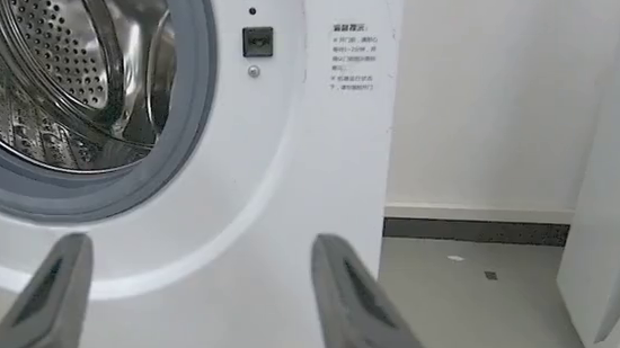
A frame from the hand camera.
distance camera to the machine at 308,190 ... 448 mm.
camera-to-point 263,88 distance ... 432 mm.
d(the machine at 308,190, point 263,88) ... 87 mm.
point 117,112 camera distance ... 847 mm.
